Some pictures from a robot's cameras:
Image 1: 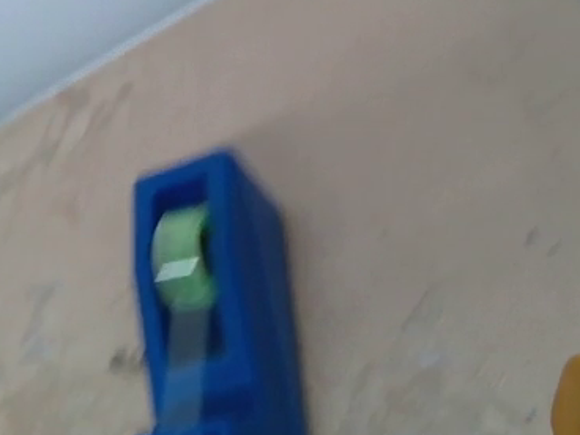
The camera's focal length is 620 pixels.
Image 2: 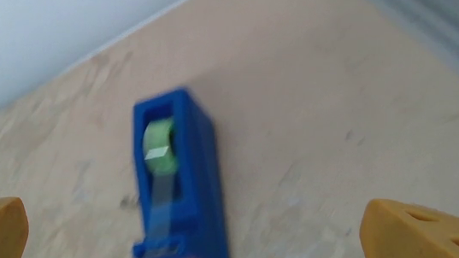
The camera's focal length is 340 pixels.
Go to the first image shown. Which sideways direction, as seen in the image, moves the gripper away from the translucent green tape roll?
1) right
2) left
1
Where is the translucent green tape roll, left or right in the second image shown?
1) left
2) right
1
